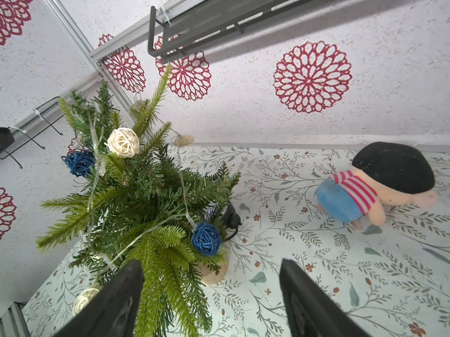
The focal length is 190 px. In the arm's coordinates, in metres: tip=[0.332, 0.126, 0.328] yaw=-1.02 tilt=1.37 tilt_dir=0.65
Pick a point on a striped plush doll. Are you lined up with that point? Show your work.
Striped plush doll: at (368, 188)
Spot straight below the gripper: below the image
Offset right in the image ~ 0.190 m
Offset up in the image ~ 0.195 m
Image right, in the arm's axes = (cos(yaw), sin(yaw)) = (cos(-1.02), sin(-1.02)) = (0.523, -0.852)
Image up, in the arm's axes = (-sin(yaw), cos(yaw)) = (0.852, 0.523)
Move = offset right * image right + offset up * image up = 0.190 * (0.523, -0.852) + 0.195 * (0.852, 0.523) = (0.266, -0.060) m
Target = tip + move = (0.332, 0.126) + (0.266, -0.060) = (0.598, 0.066) m
Distance to move = sqrt(0.266**2 + (-0.060)**2) = 0.273 m
Lined up (within 0.02 m)? 0.273 >= 0.02, so no
